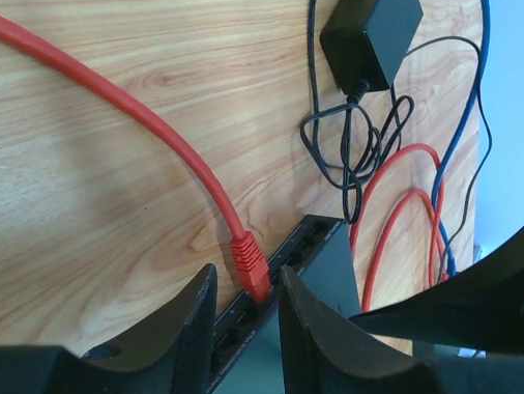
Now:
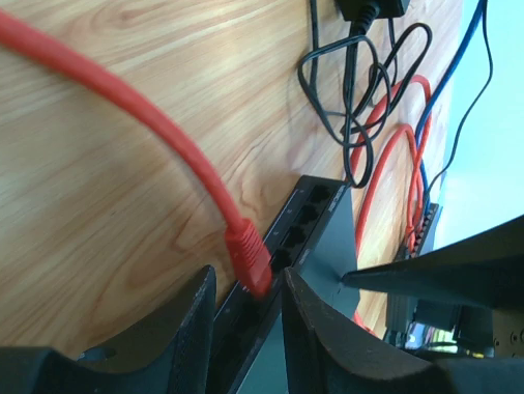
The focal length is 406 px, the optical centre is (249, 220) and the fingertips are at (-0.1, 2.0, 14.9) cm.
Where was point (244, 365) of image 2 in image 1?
[240, 349]
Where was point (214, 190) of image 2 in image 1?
[220, 201]
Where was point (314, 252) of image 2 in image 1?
[309, 270]
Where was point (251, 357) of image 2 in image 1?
[246, 343]
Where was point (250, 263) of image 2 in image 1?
[250, 266]
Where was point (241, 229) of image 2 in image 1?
[243, 237]
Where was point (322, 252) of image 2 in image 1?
[319, 276]
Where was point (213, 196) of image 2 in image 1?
[219, 206]
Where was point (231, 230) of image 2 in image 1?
[235, 238]
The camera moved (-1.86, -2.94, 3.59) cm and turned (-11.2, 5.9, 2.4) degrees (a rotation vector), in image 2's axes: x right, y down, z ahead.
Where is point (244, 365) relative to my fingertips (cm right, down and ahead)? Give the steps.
Same point in image 1: (240, 349)
Lens distortion: small
With the camera's turn undone = (240, 349) rotated by (11.2, -5.9, -2.4) degrees = (203, 267)
Parallax in y = 267 - 365 = -98 px
Pixels from centre = 267 - 220 = 47 px
Depth = (focal length × move down - pixels from centre × move ahead) / parallax = (406 × (-2.94) - 47 × 3.59) / (-98) = (-1193.64 - 168.73) / (-98) = -1362.37 / (-98) = 13.9 cm
Right of the camera = (x - centre x) × depth / focal length = (244 - 249) × 13.9 / 406 = -0.2 cm
Down from the camera = (y - centre y) × depth / focal length = (365 - 220) × 13.9 / 406 = 5.0 cm
From the fingertips = (right, down, depth) - fingertips = (-0.2, 5.0, 13.9) - (-0.1, 2.0, 14.9) = (-0.1, 3.0, -1.0) cm
Is that point where the fingertips would close? maybe
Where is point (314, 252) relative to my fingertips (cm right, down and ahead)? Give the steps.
Same point in image 1: (309, 270)
Lens distortion: small
With the camera's turn undone = (309, 270) rotated by (11.2, -5.9, -2.4) degrees = (267, 189)
Parallax in y = 189 - 252 = -63 px
Pixels from centre = 189 - 220 = -31 px
Depth = (focal length × move down - pixels from centre × move ahead) / parallax = (406 × (-2.94) - (-31) × 3.59) / (-63) = (-1193.64 - (-111.29)) / (-63) = -1082.35 / (-63) = 17.2 cm
Right of the camera = (x - centre x) × depth / focal length = (314 - 249) × 17.2 / 406 = 2.8 cm
Down from the camera = (y - centre y) × depth / focal length = (252 - 220) × 17.2 / 406 = 1.4 cm
From the fingertips = (right, down, depth) - fingertips = (2.8, 1.4, 17.2) - (-0.1, 2.0, 14.9) = (2.9, -0.6, 2.3) cm
Is that point where the fingertips would close? no
